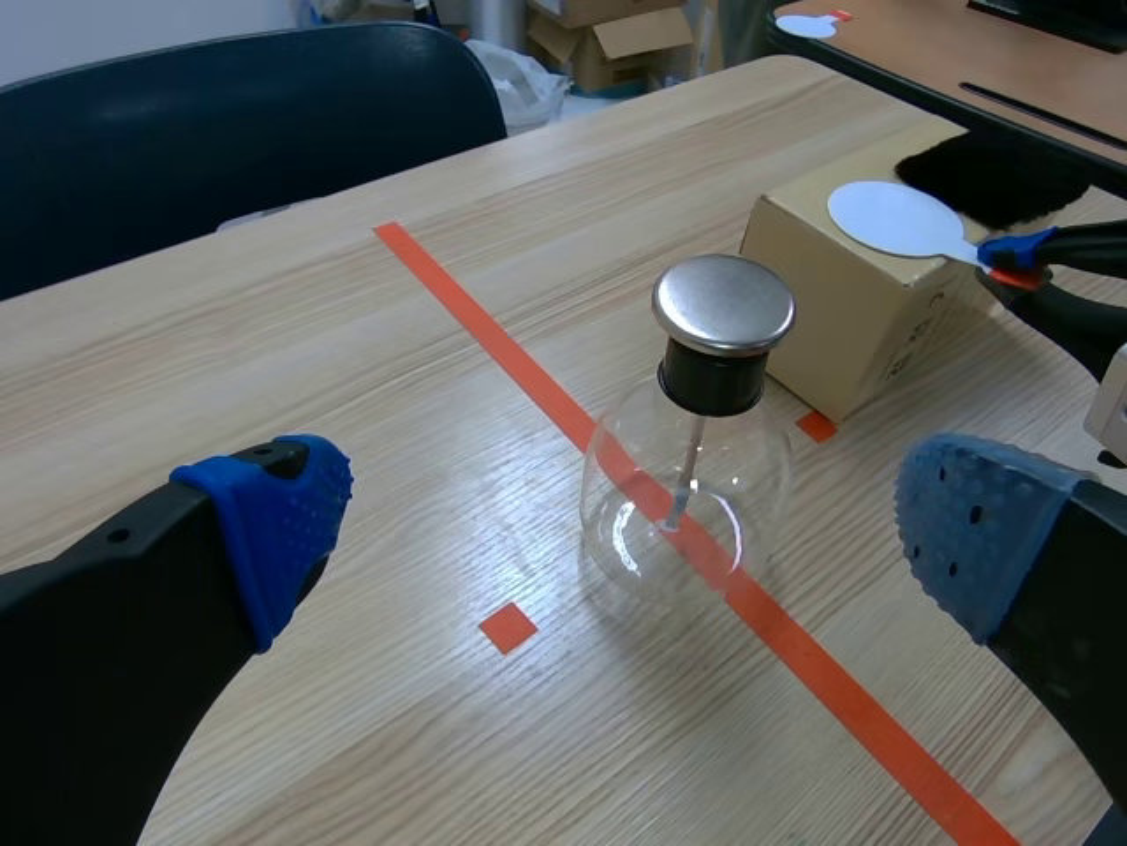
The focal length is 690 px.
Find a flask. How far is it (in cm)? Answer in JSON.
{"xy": [687, 466], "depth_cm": 26.8}
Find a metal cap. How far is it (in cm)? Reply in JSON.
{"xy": [722, 307], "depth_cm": 23.1}
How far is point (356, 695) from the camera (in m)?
0.293
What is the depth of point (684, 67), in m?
2.054
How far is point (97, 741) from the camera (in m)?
0.067
